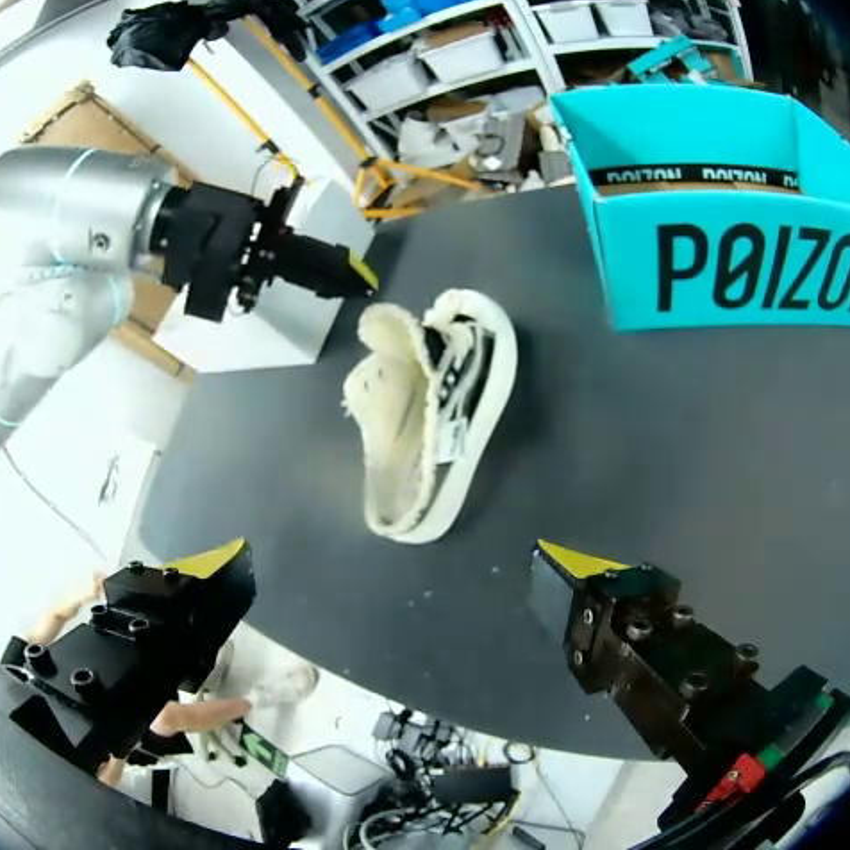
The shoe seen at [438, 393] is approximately 0.133 meters in width.
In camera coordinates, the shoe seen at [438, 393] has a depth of 0.290 meters.
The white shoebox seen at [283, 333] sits 0.488 meters from the camera.
